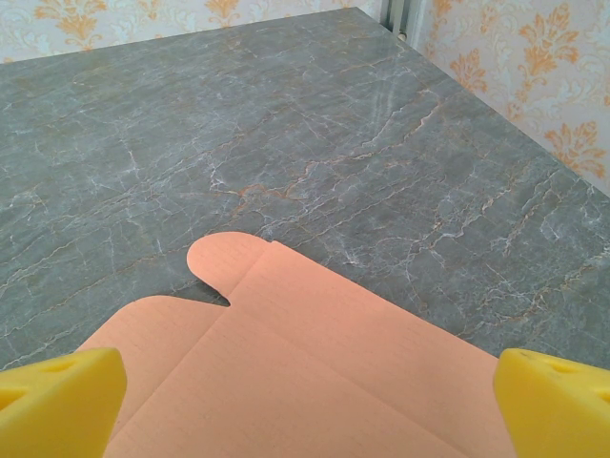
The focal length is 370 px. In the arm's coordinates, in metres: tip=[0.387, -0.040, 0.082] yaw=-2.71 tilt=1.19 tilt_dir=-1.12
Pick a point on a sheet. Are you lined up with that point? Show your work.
Sheet: at (315, 363)
Going straight down, the gripper lands at: (316, 434)
Error right in the picture ≈ 0.000 m
Error up in the picture ≈ 0.029 m
Picture right, in the arm's axes = (cos(yaw), sin(yaw)) = (cos(-2.71), sin(-2.71)) = (-0.908, -0.418)
Picture up, in the arm's axes = (-sin(yaw), cos(yaw)) = (0.418, -0.908)
Move = error right × picture right + error up × picture up = 0.000 × (-0.908, -0.418) + 0.029 × (0.418, -0.908) = (0.012, -0.026) m
New position = tip + move = (0.387, -0.040) + (0.012, -0.026) = (0.399, -0.066) m
Length of the move = √(0.012² + (-0.026)²) = 0.029 m
Lined up (within 0.02 m)? 0.029 ≥ 0.02, so no
